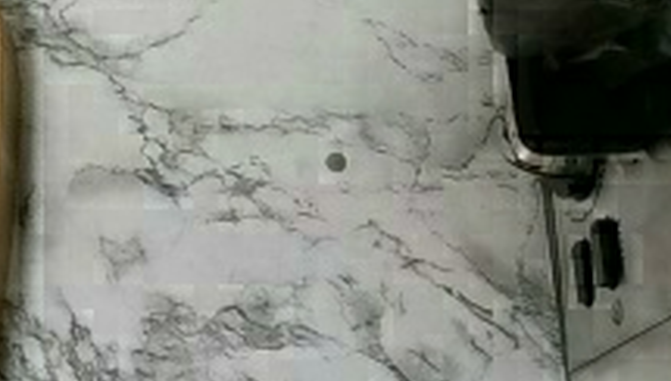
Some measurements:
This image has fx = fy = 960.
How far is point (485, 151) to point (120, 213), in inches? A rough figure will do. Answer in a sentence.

That's roughly 4 inches.

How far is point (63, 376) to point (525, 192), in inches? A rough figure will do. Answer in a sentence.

That's roughly 5 inches.

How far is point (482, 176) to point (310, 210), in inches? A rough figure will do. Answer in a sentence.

That's roughly 2 inches.

